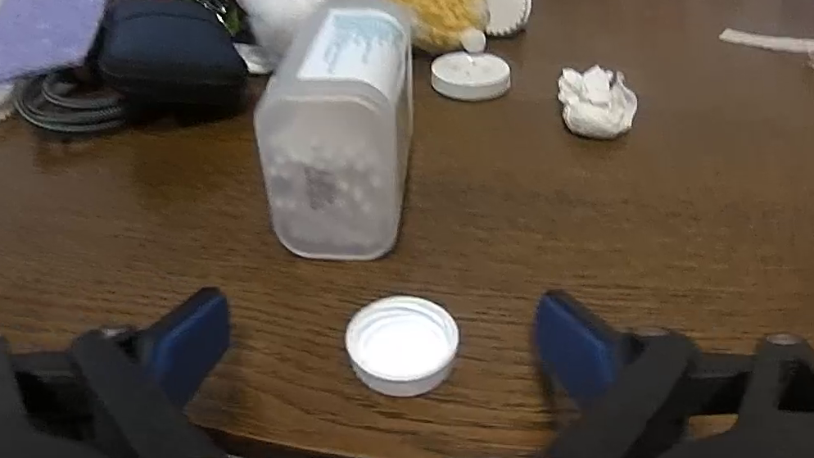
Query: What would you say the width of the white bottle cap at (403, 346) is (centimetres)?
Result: 3.1
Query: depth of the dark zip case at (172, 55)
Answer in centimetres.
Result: 27.3
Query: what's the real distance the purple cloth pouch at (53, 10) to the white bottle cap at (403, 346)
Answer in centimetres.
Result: 31.7
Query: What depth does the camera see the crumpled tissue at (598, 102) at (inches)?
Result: 10.2
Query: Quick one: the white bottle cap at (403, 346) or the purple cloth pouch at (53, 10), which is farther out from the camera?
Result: purple cloth pouch
